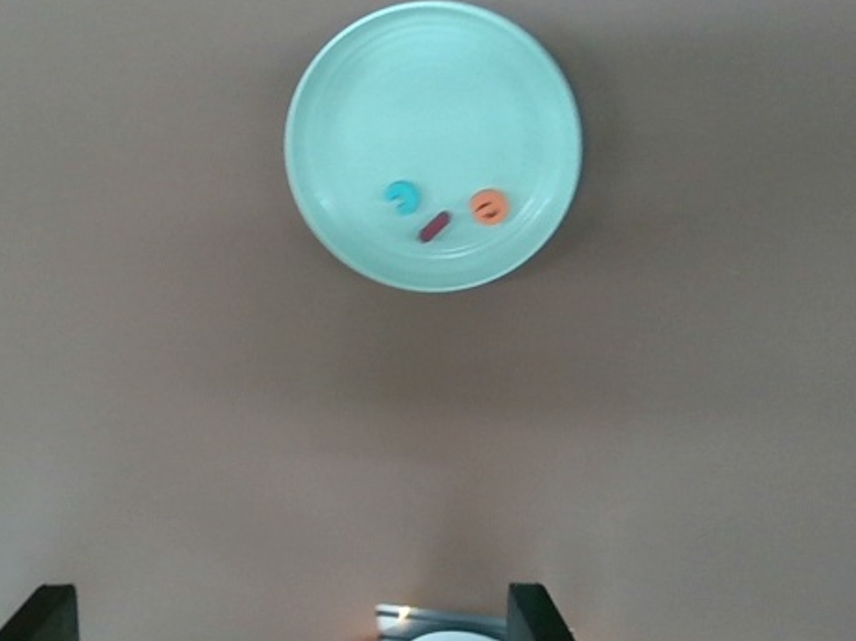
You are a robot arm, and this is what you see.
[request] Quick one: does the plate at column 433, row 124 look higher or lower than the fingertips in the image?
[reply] higher
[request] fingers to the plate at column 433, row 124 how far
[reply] 0.393 m
